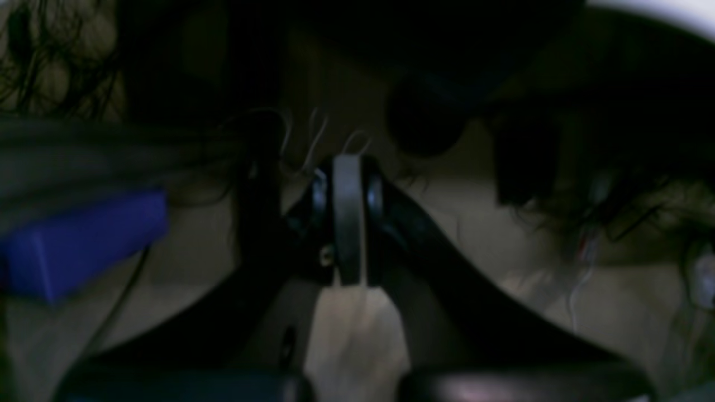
> Is the point at [660, 321] in excess of 3 meters from the lens? Reply YES or NO.
NO.
> The point at [11, 333] is how far from the camera? In metres, please.
0.900 meters.
> If you stretched a string from the point at [660, 321] straight to the point at [609, 319], how long would it be? In metres, please.
0.246 meters.
> Say how far the point at [354, 138] is from the point at [685, 304]. In metres, please.
1.485 meters.
> Is it the point at [354, 138] or the point at [510, 247] that's farther from the camera?
The point at [510, 247].
> Given the point at [416, 163] and the point at [609, 319], return the one farther from the camera.
The point at [609, 319].
> what is distance of the point at [685, 304] to the camera
In metres, please.
1.208 meters.
> Please compute the straight-line distance between the point at [416, 163] and the point at [11, 333]. In metres, please.
1.333 meters.
